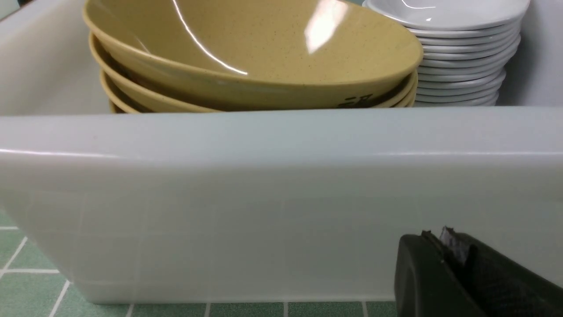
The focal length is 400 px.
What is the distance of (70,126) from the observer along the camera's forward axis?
0.14 meters

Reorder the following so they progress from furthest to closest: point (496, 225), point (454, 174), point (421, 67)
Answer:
point (421, 67) > point (496, 225) > point (454, 174)

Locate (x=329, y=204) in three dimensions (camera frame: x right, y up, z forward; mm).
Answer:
(18, -16, 152)

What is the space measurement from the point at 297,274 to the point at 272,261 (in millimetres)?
22

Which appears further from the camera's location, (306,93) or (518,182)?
(306,93)

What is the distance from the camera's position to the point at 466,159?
0.432ft

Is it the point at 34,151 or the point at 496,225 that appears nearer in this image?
the point at 34,151

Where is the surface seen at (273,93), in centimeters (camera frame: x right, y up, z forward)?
(-0.4, 3.4, 19.2)

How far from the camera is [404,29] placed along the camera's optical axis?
0.979 feet

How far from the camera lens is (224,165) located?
0.435 feet

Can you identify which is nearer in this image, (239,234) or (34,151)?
(34,151)

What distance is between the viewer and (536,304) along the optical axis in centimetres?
8.2

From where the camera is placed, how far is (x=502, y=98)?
0.37m

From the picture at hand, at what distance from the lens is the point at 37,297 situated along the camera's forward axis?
0.840 feet

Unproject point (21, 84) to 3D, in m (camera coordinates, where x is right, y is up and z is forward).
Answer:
(-0.144, 0.043, 0.219)

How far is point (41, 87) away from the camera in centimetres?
23.6

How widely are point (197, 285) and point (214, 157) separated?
120 mm

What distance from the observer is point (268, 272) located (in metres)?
0.21

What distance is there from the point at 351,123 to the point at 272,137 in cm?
2.9

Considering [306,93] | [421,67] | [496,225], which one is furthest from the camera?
[421,67]

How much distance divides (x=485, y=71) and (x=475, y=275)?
11.03 inches

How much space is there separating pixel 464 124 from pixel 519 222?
0.167 ft

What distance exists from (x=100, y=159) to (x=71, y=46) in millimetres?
171
